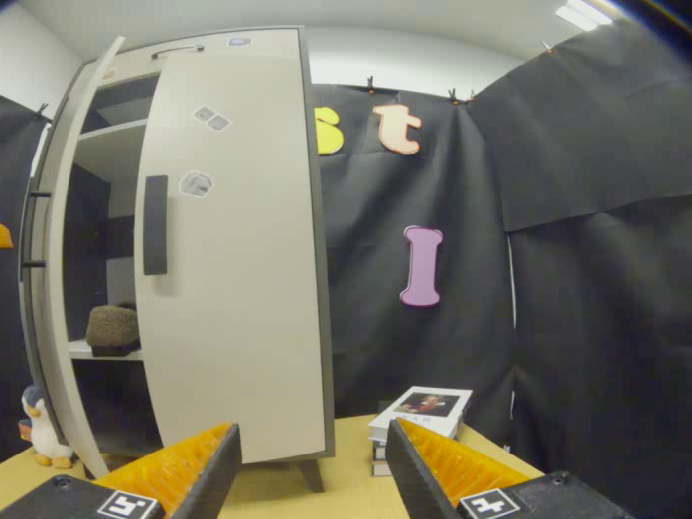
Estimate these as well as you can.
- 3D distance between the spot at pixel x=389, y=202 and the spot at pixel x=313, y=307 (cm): 71.1
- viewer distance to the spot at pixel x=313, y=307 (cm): 46.5
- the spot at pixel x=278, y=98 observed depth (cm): 47.5
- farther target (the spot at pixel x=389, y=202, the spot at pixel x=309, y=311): spot at pixel x=389, y=202
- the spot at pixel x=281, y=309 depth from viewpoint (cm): 43.8
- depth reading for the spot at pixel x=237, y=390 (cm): 38.5
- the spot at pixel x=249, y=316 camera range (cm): 41.2
